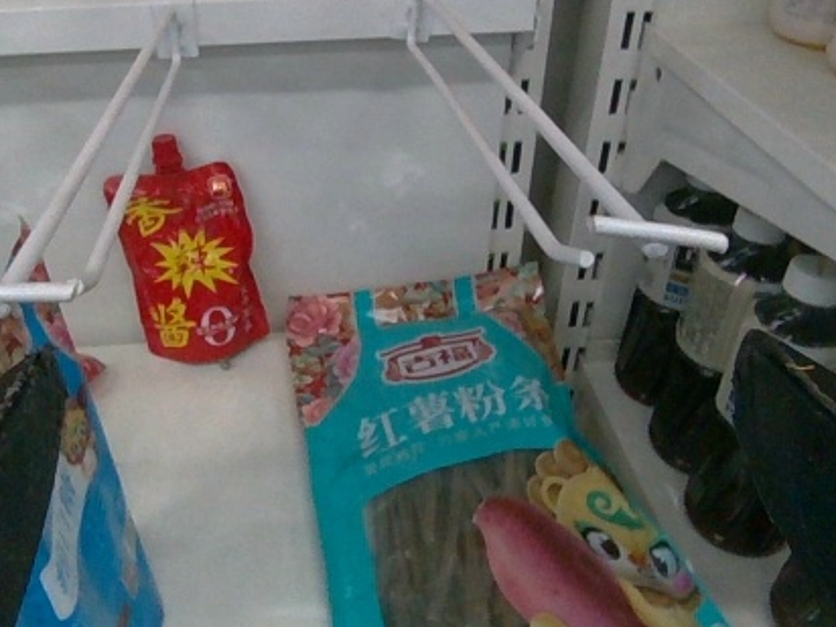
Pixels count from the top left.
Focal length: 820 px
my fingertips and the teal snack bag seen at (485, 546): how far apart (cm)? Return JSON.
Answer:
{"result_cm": 36.6}
